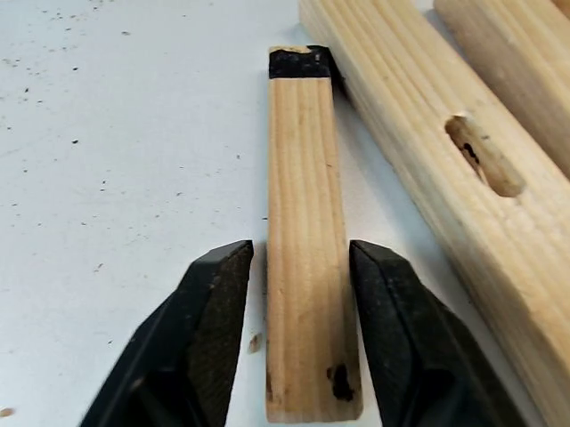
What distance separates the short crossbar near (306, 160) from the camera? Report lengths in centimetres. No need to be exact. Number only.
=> 10
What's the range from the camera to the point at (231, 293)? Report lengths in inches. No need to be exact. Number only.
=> 3
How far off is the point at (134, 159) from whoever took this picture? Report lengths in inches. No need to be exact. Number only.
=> 5
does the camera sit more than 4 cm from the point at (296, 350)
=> Yep.
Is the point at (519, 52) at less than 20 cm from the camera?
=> Yep.
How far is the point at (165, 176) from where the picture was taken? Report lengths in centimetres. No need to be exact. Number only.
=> 12
